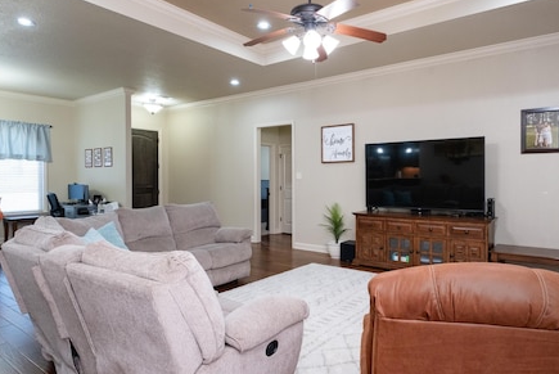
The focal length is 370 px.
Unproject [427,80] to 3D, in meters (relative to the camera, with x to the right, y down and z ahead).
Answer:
(2.02, -1.44, 4.90)

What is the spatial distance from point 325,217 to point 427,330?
4923 mm

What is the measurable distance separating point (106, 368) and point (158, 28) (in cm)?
339

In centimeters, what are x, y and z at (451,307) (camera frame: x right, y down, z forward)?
(51, 36, 105)

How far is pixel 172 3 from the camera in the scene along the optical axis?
13.3 ft

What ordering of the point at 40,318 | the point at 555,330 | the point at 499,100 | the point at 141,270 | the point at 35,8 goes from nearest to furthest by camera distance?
the point at 555,330
the point at 141,270
the point at 40,318
the point at 35,8
the point at 499,100

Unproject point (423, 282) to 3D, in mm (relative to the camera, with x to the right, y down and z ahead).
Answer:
(439, 288, 1083)

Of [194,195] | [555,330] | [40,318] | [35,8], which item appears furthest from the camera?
[194,195]

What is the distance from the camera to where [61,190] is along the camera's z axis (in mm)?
8075

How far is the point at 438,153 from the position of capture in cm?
457

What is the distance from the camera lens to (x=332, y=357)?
251cm

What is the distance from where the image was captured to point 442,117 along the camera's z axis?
15.6ft

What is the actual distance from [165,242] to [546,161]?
4.46 metres

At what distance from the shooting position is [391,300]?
43.2 inches

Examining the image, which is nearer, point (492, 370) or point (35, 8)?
point (492, 370)

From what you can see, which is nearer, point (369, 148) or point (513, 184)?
point (513, 184)

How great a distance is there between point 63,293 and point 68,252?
0.69 ft

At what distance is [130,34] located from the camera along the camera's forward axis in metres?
4.21

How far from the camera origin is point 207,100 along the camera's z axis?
306 inches

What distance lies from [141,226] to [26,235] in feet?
5.91

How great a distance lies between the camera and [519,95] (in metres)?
4.17

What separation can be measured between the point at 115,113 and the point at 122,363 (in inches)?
243

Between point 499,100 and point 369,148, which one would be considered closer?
point 499,100
